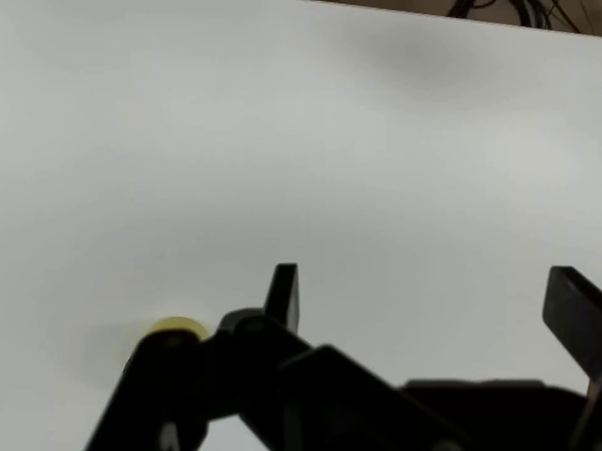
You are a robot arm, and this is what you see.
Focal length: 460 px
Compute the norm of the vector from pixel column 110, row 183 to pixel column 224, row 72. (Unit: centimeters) About 19.0 cm, straight-line.
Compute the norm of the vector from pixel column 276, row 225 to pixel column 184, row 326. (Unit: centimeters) About 17.9 cm, straight-line.
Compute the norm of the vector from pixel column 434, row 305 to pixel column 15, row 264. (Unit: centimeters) About 54.9 cm, straight-line.
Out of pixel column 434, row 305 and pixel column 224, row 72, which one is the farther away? Farther: pixel column 434, row 305
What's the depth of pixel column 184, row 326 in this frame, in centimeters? It's about 61.7 cm away.
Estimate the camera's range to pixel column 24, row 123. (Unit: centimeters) 54.6 cm or so.
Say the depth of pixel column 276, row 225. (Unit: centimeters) 60.7 cm or so.
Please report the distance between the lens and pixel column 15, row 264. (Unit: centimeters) Around 58.1 cm.
